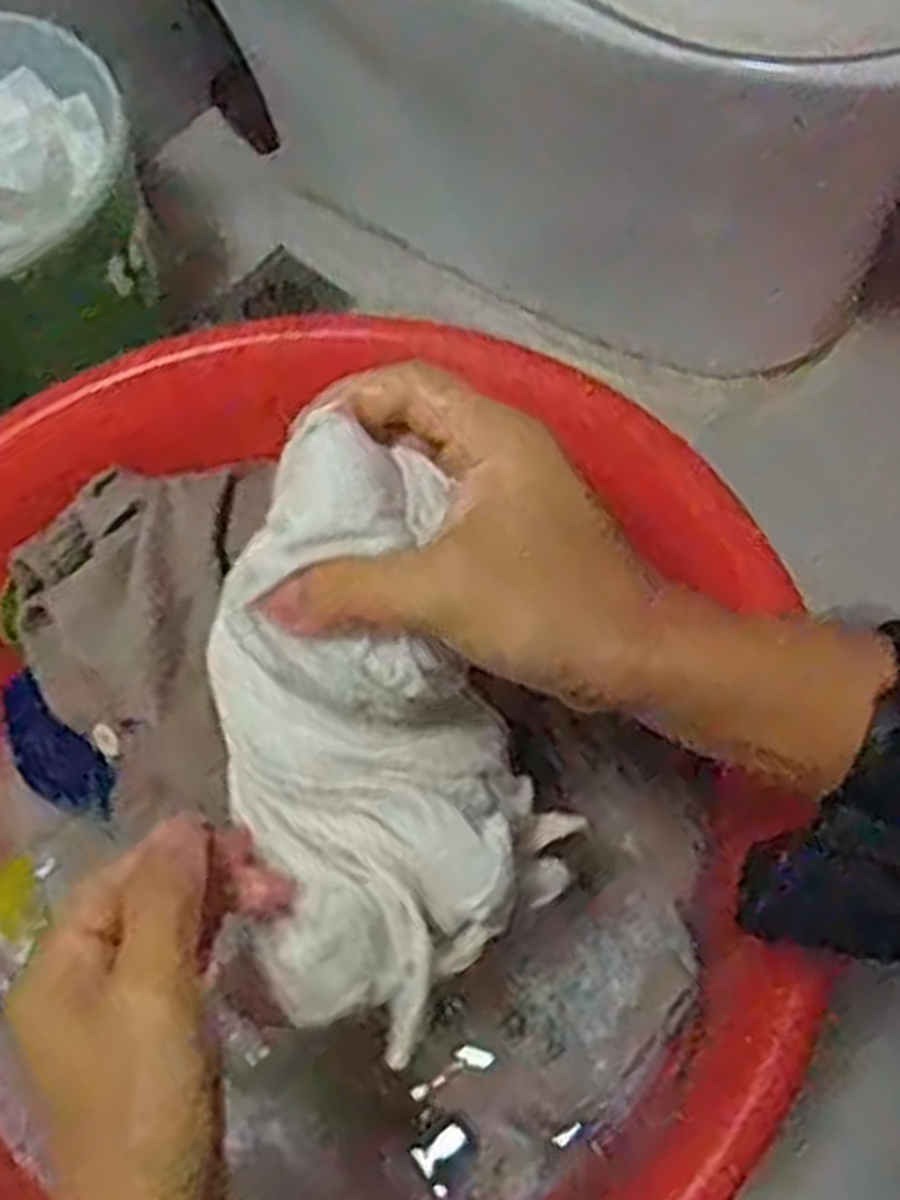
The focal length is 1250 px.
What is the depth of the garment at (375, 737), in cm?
41.2
